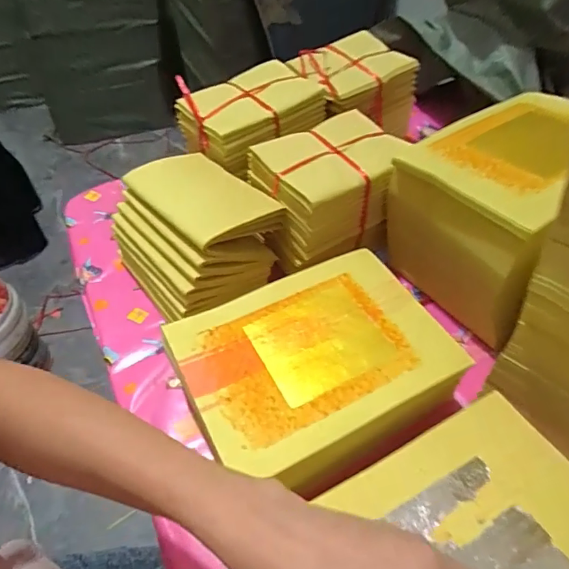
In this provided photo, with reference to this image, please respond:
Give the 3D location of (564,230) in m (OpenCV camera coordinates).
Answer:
(0.187, -0.036, 0.305)

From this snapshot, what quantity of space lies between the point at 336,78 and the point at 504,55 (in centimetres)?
25.6

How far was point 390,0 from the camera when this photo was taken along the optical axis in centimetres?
121.8

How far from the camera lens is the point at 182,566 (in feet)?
1.189

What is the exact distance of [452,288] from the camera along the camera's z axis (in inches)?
20.22

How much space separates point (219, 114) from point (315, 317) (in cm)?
30.4

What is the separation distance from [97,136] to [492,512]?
218.0 centimetres

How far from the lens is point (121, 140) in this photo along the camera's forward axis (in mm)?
2038

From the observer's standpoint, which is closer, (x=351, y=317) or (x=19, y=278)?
(x=351, y=317)

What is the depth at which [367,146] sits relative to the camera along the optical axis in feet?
1.709

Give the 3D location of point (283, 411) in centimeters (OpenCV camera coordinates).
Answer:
(-0.1, 10.0, 35.8)

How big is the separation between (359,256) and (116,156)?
1.866 meters

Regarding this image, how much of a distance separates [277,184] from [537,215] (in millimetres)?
244

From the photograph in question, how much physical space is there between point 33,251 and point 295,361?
1.579 meters

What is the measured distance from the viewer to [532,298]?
349 millimetres

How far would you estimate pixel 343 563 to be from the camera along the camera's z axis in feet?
0.684

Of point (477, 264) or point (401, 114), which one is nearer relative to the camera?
point (477, 264)

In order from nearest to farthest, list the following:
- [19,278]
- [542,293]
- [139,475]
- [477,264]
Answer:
[139,475] → [542,293] → [477,264] → [19,278]

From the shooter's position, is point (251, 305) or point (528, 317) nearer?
point (528, 317)

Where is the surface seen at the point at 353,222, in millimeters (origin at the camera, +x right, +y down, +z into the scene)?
(79, -70, 518)

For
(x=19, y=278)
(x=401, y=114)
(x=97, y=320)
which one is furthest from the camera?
(x=19, y=278)

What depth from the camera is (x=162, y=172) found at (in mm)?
541

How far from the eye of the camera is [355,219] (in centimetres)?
51.7
